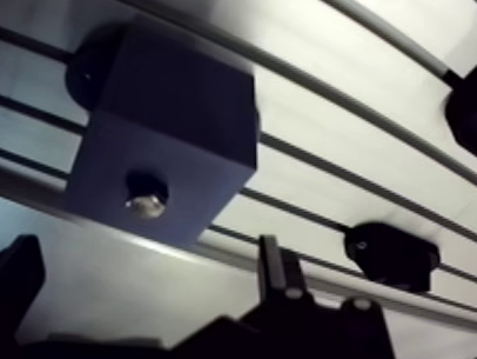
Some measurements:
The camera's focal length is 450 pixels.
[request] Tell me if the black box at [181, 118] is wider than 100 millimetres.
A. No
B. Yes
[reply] A
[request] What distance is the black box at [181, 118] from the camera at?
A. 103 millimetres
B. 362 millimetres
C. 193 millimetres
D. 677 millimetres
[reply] C
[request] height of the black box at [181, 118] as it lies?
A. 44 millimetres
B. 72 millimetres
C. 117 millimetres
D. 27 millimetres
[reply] B
